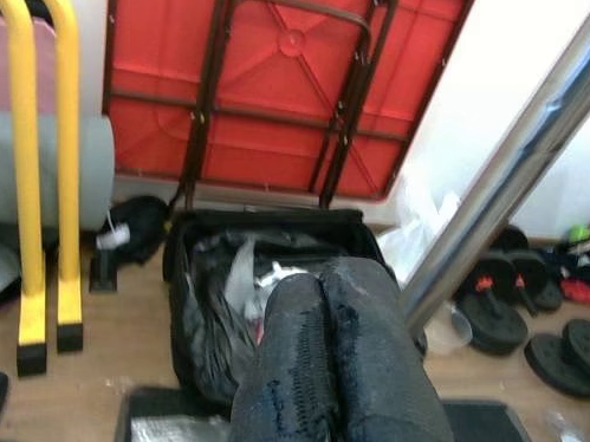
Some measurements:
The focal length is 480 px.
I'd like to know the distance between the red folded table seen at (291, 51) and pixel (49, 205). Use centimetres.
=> 63.1 cm
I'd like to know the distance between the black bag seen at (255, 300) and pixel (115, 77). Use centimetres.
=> 59.2 cm
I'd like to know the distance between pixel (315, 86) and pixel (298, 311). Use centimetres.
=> 114.4 cm
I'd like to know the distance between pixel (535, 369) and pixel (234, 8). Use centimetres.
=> 118.8 cm
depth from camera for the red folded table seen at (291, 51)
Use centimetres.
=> 110.9 cm
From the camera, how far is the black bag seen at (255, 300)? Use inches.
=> 39.0 in
